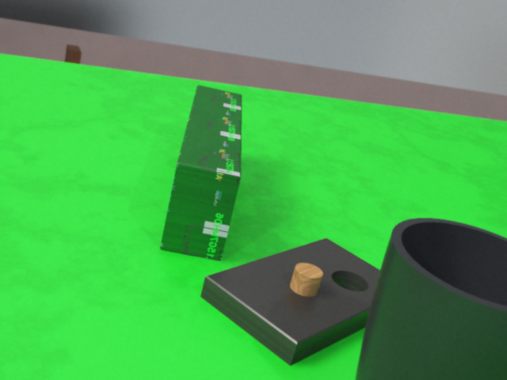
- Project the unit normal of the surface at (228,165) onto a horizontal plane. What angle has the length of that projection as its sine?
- 0°
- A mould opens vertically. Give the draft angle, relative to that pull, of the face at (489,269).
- 3°
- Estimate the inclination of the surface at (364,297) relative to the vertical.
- 90°
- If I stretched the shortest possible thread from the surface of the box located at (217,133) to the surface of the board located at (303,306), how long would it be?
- 0.017 m
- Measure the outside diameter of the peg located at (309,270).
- 0.012 m
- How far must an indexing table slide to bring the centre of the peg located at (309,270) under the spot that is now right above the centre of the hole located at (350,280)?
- 0.026 m
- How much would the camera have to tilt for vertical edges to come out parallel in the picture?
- 22°
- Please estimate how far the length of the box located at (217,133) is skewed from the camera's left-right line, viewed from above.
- 89°
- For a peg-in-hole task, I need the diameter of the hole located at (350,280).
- 0.017 m
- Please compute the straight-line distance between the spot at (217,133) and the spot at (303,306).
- 0.106 m
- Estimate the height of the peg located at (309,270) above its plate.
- 0.009 m
